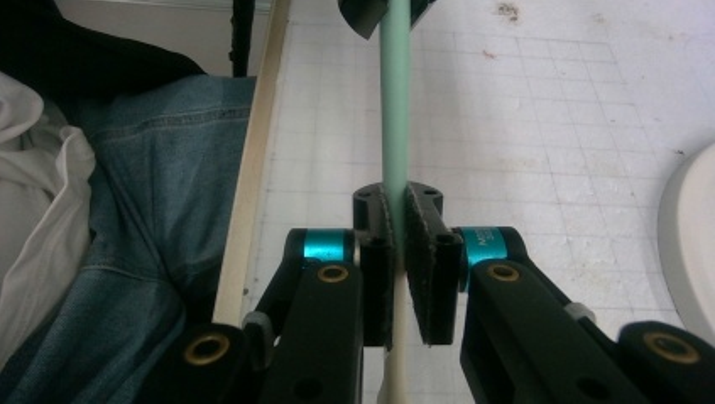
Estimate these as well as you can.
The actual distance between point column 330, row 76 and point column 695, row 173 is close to 23 cm.
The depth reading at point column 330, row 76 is 24 cm.
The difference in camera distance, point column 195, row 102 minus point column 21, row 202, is 8 cm.
